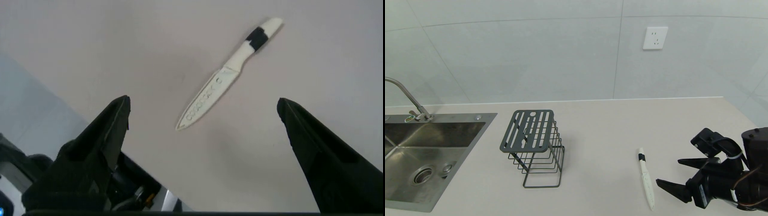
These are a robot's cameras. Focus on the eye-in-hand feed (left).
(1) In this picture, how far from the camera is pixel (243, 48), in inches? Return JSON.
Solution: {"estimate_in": 10.9}
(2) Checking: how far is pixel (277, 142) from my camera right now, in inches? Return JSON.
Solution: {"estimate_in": 10.4}
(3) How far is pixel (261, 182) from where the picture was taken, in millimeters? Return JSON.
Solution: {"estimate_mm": 257}
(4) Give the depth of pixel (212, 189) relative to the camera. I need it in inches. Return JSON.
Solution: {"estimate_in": 10.3}
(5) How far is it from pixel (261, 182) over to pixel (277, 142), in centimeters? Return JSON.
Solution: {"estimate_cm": 5.7}
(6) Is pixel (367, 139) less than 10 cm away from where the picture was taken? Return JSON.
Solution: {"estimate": false}
